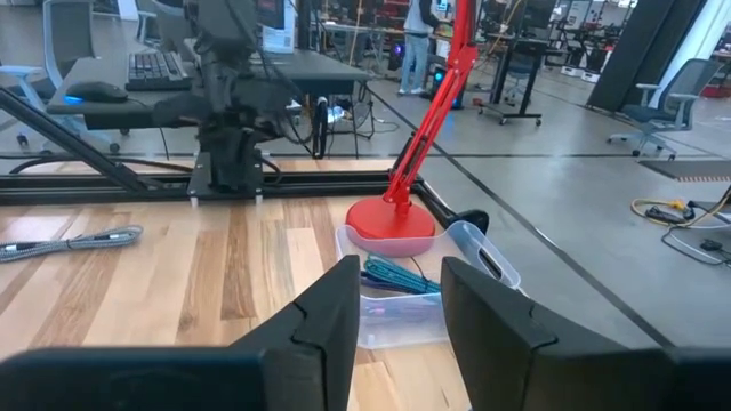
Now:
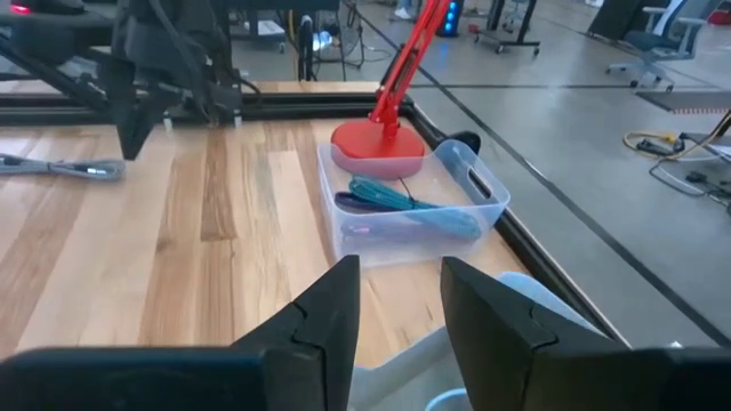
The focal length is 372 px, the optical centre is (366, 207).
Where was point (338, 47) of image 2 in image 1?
[350, 120]
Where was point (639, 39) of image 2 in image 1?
[635, 112]
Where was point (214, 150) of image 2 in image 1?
[235, 227]
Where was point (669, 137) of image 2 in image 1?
[678, 205]
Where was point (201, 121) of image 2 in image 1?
[224, 199]
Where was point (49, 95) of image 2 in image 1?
[89, 175]
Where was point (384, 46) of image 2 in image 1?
[393, 118]
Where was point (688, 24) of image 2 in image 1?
[681, 99]
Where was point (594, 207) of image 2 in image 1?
[608, 275]
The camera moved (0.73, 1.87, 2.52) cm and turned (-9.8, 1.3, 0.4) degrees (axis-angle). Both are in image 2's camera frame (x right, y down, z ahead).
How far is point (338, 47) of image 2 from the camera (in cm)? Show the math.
Match in image 1: (350, 120)
Lens distortion: small
With the camera's turn undone = (350, 120) rotated by (9.8, -1.3, -0.4) degrees = (339, 49)
Disparity in y = 49 - 47 = 2 px, too small to triangulate
Depth by eye: about 347.2 cm
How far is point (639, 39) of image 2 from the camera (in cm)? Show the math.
Match in image 1: (635, 112)
Lens distortion: small
With the camera's turn undone = (635, 112) rotated by (9.8, -1.3, -0.4) degrees = (637, 41)
Disparity in x = 637 - 639 = -2 px, too small to triangulate
Depth by eye: about 412.9 cm
